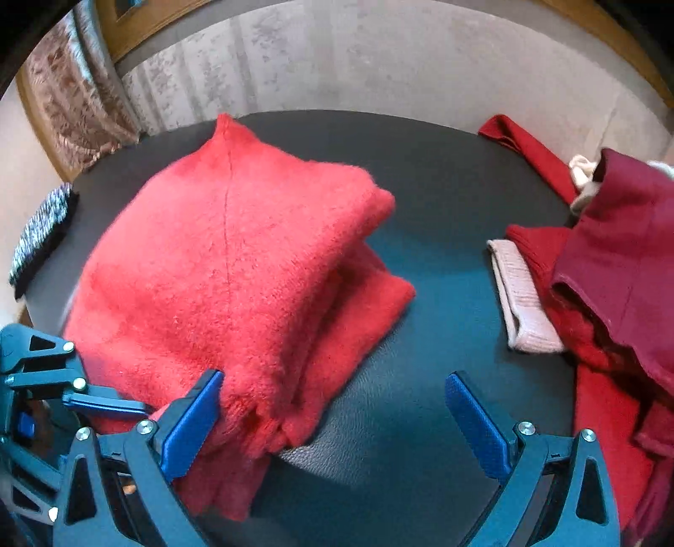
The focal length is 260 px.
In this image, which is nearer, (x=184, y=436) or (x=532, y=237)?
(x=184, y=436)

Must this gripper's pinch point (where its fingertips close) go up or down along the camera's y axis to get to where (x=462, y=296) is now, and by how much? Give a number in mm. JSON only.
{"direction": "up", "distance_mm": 35}

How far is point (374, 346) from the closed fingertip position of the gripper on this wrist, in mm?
35

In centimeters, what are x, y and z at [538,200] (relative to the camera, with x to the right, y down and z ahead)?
(24.3, -11.1, 22.4)

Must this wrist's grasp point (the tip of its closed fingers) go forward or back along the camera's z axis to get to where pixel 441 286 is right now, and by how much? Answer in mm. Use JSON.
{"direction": "forward", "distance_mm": 43}

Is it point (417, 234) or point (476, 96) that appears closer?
point (417, 234)

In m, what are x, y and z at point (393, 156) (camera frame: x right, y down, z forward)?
(0.067, -0.158, 0.264)

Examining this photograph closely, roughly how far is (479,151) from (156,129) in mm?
860

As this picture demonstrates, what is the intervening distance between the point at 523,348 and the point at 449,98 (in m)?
0.441

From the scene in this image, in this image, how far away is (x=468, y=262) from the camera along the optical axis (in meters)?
0.182

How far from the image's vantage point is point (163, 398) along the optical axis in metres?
0.097

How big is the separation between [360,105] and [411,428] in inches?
20.38

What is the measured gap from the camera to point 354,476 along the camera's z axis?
117mm

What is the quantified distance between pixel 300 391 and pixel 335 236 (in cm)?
8.1

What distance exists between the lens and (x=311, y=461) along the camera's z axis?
0.122 meters

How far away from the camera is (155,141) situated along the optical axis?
0.424m

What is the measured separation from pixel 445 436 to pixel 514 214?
220mm

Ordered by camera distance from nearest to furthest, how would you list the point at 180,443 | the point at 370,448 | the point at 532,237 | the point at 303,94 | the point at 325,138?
the point at 180,443
the point at 370,448
the point at 532,237
the point at 325,138
the point at 303,94

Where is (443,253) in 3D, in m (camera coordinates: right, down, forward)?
(0.084, -0.031, 0.188)

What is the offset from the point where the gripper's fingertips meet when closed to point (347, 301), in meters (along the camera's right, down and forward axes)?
(0.006, -0.032, 0.022)

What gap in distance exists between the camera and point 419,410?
0.133 m

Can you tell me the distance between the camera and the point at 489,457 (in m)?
0.060

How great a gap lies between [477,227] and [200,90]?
2.196ft

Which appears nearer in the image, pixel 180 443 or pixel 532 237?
pixel 180 443

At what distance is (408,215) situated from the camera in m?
0.211

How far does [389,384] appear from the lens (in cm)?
14.2

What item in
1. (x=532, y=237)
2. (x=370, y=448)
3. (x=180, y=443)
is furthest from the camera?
(x=532, y=237)
